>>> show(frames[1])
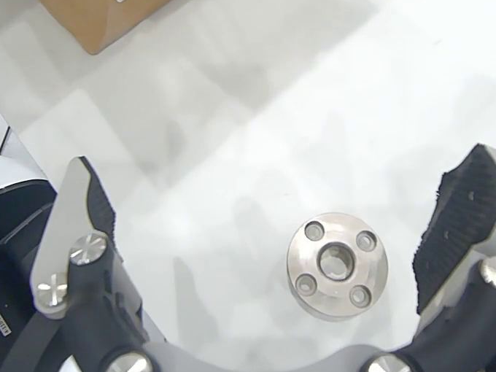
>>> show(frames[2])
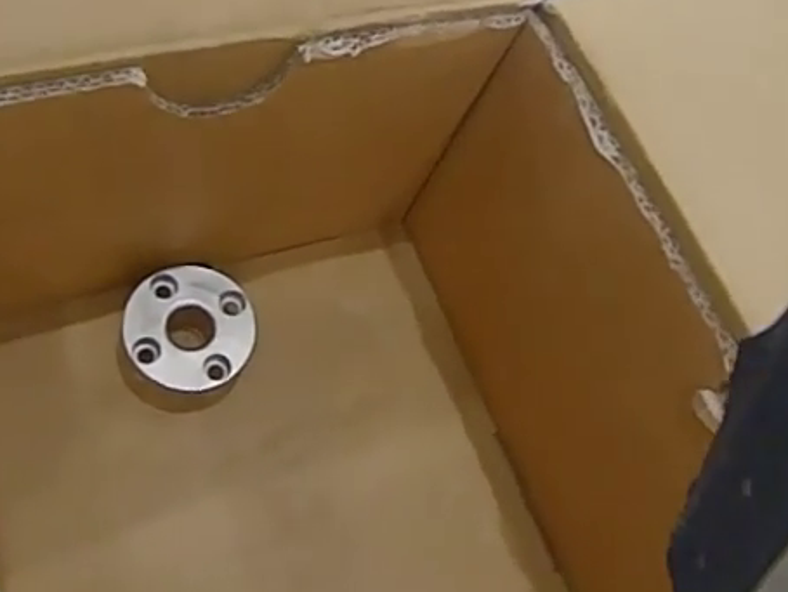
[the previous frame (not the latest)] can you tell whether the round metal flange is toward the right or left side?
right
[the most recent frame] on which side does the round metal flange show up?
left
